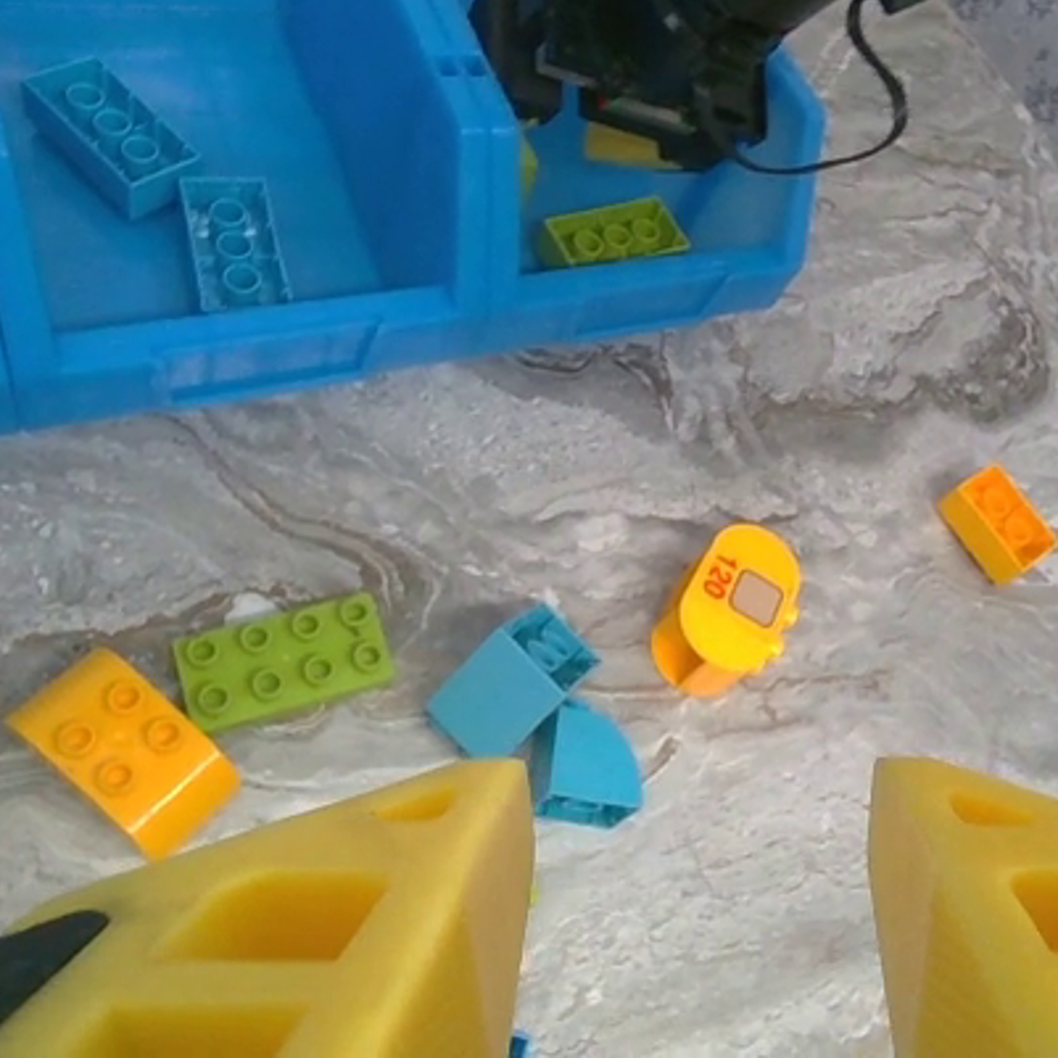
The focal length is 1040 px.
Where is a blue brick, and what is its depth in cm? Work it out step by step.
Location: (83, 109)
Opposite edges: (42, 72), (176, 199)
Size in pixels = √((176 − 42)² + (199 − 72)²) = 185 px
Actual size ≈ 7.1 cm
Depth = focal length × actual size / size in pixels = 1040 × 7.1 / 185 = 39.9 cm
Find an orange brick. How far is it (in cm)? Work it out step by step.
Location: (101, 721)
Opposite edges: (56, 682), (203, 821)
Size in pixels = √((203 − 56)² + (821 − 682)²) = 202 px
Actual size ≈ 5.9 cm
Depth = focal length × actual size / size in pixels = 1040 × 5.9 / 202 = 30.4 cm
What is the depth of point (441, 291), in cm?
37.9
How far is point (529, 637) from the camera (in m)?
0.37
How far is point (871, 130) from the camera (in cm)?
64.1
